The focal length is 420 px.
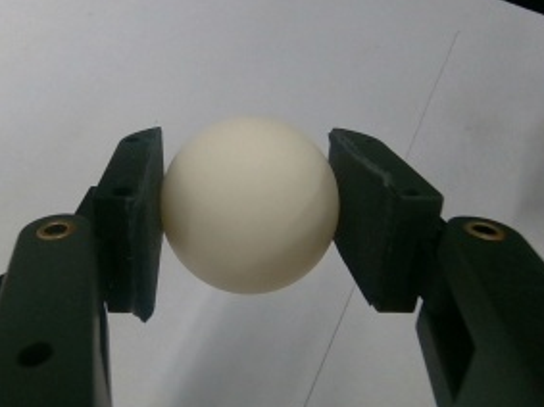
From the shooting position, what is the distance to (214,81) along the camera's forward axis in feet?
0.80

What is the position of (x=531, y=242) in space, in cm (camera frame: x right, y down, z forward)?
(13.1, 2.0, 23.1)

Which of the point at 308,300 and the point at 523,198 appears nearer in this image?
the point at 308,300

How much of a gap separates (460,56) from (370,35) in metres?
0.06

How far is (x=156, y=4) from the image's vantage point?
27.2cm

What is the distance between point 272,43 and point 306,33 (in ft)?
0.09

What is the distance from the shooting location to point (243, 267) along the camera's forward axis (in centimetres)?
9.6

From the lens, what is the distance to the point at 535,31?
1.109 feet

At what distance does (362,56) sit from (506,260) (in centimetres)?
23.6

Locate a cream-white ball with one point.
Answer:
[250,204]

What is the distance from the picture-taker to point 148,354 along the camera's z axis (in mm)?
160

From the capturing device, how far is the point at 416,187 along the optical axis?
0.287ft

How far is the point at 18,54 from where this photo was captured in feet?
0.74

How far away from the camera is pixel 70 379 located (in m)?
0.05

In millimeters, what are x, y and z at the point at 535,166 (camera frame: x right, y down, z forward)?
(151, -22, 262)

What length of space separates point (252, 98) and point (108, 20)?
10.9 centimetres

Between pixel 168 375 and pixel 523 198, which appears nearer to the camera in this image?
pixel 168 375

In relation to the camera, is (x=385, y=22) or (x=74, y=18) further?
(x=385, y=22)
